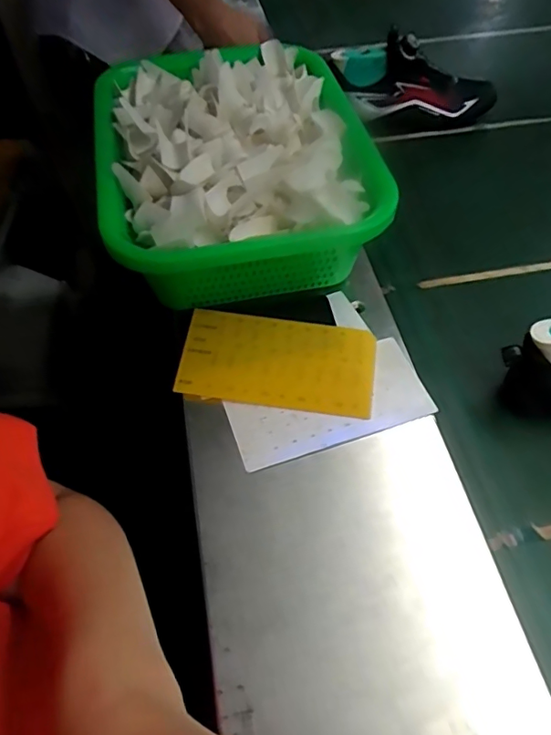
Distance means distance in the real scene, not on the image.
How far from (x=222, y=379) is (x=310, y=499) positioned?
146mm

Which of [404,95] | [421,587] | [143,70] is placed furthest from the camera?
[404,95]

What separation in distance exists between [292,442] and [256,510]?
7.1 cm

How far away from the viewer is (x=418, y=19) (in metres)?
1.108

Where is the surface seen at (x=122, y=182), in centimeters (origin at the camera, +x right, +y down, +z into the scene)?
(-15.5, -18.8, 53.5)

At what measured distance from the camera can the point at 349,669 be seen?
0.383 m

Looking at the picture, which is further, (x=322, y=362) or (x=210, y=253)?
(x=322, y=362)

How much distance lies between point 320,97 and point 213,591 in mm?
570

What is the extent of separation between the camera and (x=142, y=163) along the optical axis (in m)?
0.535

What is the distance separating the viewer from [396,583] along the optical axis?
41.6 centimetres

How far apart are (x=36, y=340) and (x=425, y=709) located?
50.89 inches

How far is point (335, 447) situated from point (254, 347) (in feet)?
0.429

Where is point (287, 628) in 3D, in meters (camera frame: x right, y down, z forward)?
(0.009, 0.198, 0.399)

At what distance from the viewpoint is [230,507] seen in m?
0.456

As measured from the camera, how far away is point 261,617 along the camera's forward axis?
402mm

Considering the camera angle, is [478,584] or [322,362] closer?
[478,584]

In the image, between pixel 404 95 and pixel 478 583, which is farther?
pixel 404 95

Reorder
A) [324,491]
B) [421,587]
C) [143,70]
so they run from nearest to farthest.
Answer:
[421,587]
[324,491]
[143,70]

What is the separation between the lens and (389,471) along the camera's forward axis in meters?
0.473

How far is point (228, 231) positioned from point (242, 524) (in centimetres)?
27.3

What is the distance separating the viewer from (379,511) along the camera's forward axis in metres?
0.451

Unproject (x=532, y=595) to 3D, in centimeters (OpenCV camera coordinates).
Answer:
(21.7, 19.3, 44.5)

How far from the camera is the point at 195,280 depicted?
52.2cm
